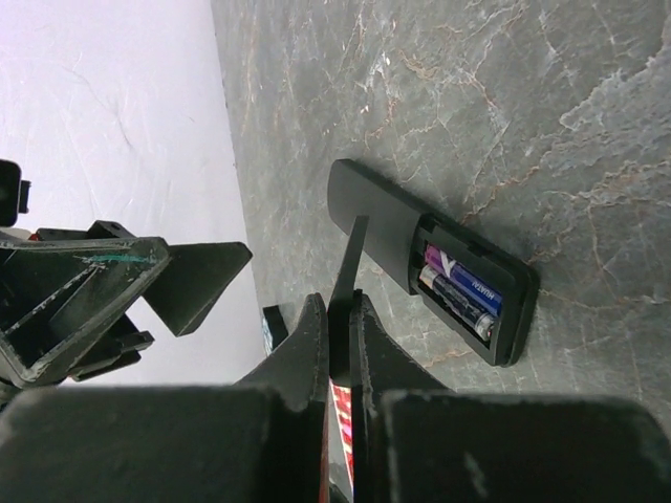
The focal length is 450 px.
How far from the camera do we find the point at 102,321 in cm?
20.5

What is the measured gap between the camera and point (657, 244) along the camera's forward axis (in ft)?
0.34

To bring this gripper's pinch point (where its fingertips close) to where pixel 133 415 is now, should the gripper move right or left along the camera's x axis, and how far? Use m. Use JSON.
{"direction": "left", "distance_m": 0.017}

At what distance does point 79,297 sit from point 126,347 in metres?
0.07

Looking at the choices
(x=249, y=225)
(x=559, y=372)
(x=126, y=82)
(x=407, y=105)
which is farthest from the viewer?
(x=126, y=82)

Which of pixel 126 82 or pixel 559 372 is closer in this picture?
pixel 559 372

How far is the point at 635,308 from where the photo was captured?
4.34 inches

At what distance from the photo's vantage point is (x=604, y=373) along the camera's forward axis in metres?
0.12

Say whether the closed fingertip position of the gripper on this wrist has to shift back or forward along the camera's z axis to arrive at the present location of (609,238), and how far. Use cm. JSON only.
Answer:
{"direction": "back", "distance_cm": 3.6}

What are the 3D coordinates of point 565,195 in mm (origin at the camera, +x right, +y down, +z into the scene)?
(65, -16, 125)

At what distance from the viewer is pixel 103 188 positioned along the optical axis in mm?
678

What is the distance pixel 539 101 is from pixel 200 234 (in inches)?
25.76

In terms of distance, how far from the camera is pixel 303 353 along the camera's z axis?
9.5 cm

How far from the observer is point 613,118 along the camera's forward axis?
10.8 cm

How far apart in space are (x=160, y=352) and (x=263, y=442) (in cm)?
73.8

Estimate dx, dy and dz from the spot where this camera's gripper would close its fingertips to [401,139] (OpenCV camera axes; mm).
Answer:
(27, -68, 56)

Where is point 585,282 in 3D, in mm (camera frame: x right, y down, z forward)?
(69, 9, 123)

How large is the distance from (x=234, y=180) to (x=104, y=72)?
0.24 metres

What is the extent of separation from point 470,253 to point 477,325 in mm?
25

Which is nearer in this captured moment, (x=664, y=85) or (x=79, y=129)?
(x=664, y=85)

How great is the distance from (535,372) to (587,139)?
0.248ft

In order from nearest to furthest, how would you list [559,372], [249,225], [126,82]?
[559,372] < [249,225] < [126,82]

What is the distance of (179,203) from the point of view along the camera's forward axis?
71.3cm

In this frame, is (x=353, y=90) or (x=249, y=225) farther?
(x=249, y=225)

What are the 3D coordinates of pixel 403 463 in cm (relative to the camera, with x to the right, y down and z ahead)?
(0.5, 1.5, 3.1)

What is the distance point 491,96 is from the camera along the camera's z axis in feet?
0.48

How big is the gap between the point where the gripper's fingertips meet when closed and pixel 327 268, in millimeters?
185
